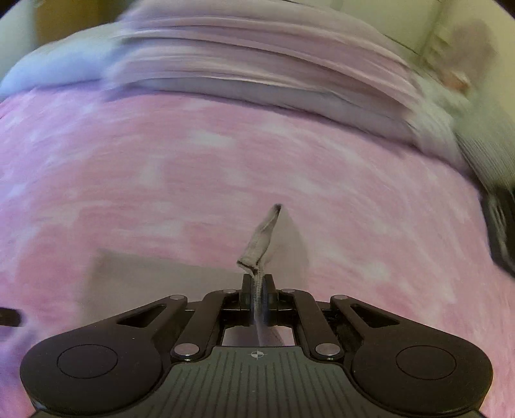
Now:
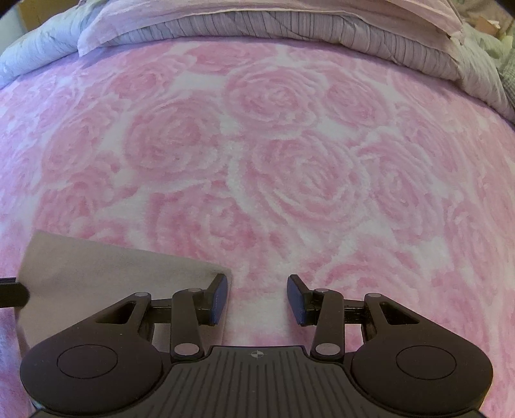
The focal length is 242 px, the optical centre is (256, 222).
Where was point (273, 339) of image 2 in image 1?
hidden
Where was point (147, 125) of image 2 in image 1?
[171, 167]
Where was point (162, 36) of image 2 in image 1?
[177, 88]
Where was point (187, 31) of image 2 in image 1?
[198, 89]
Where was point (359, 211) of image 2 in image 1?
[322, 241]
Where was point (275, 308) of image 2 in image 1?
hidden
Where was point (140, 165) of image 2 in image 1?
[167, 197]
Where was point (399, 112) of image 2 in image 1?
[359, 172]
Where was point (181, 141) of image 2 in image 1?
[199, 184]
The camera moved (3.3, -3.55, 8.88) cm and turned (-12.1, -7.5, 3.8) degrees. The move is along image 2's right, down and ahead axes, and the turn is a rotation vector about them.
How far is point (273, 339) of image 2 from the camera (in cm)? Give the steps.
Match in image 1: hidden, so can't triangulate
Depth by eye ≈ 15.3 cm
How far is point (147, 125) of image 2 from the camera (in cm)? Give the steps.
Match in image 1: (171, 167)
Lens distortion: too large to triangulate
Depth by eye ≈ 23.9 cm
